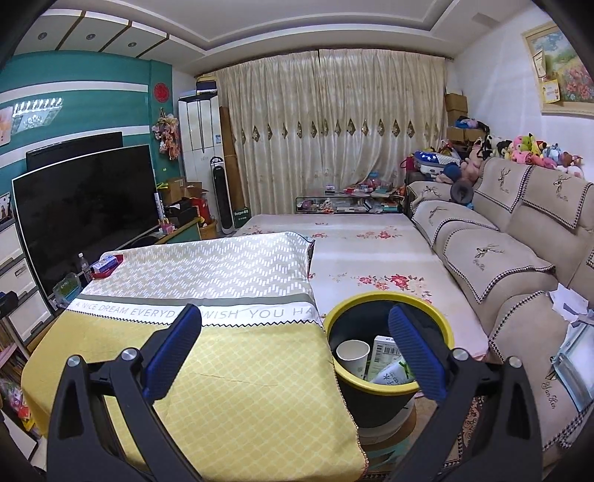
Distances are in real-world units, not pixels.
The distance from pixel column 265, row 272 to pixel column 267, row 231 is 6 feet.
Between pixel column 267, row 231 and pixel column 138, row 215, the one more in the foreground is pixel column 138, row 215.
From where the picture was taken, pixel column 368, row 75 is about 7 feet away.
Looking through the camera, pixel column 363, row 63 is about 7 feet away.
Relative to the camera, pixel column 217, row 177 sits at a depth of 8 feet.
